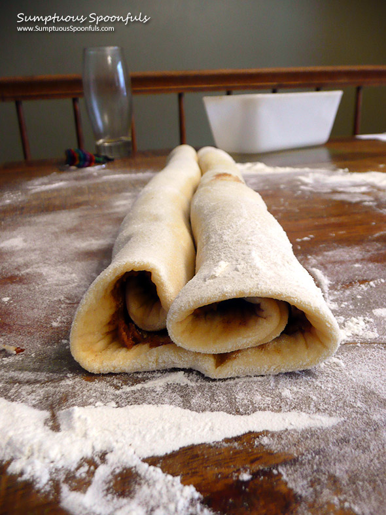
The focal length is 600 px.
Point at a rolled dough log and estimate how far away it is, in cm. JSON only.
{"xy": [247, 284], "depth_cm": 36.8}
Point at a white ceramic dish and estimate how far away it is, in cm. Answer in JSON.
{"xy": [271, 120], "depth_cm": 86.5}
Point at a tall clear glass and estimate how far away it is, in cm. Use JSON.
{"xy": [108, 99], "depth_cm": 83.9}
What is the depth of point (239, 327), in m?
0.386
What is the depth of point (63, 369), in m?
0.390
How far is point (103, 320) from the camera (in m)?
0.399
